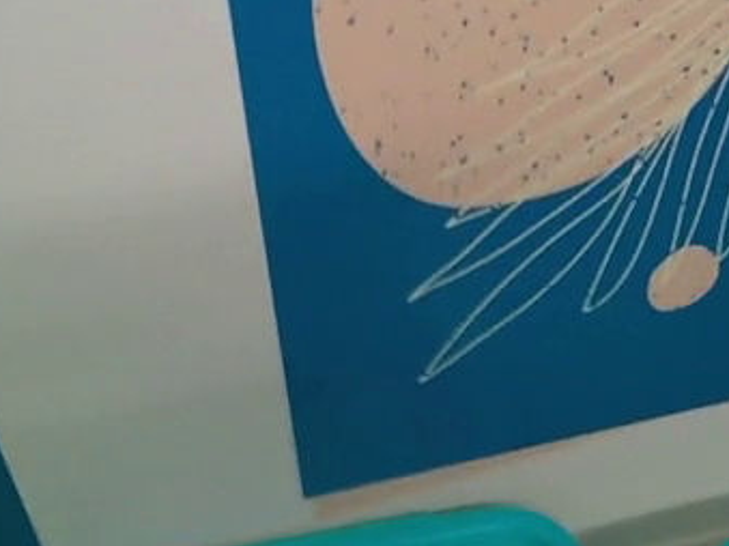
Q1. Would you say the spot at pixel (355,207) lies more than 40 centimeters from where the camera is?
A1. no

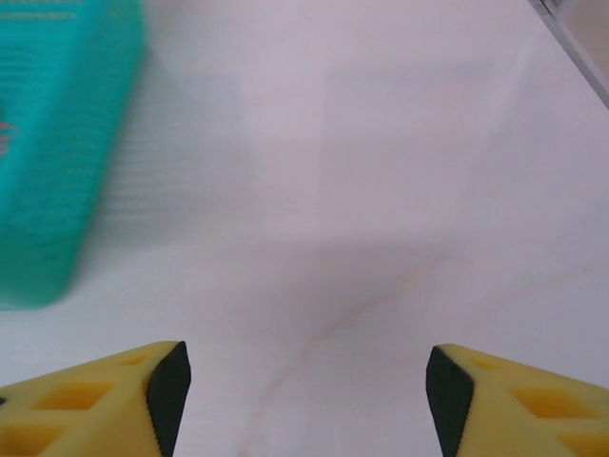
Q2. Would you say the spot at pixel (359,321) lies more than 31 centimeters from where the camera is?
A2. no

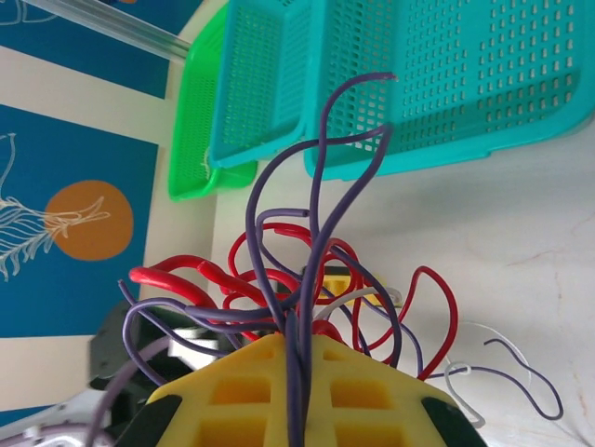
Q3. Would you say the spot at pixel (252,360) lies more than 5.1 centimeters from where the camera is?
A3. yes

